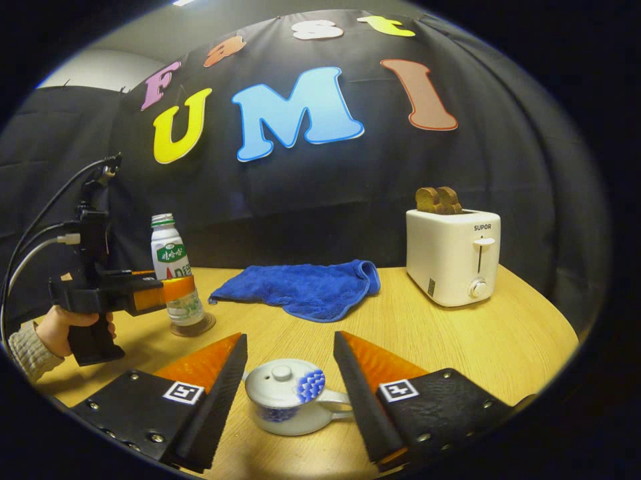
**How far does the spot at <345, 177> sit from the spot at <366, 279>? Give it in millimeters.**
It's about 298 millimeters.

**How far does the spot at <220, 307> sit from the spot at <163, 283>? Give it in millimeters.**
It's about 209 millimeters.

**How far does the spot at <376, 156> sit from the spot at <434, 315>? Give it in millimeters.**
It's about 437 millimeters.

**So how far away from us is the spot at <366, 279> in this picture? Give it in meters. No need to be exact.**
Somewhere near 0.40 meters.

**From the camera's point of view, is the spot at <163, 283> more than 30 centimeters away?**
no

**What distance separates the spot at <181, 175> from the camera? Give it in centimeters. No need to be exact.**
I'd say 60 centimeters.

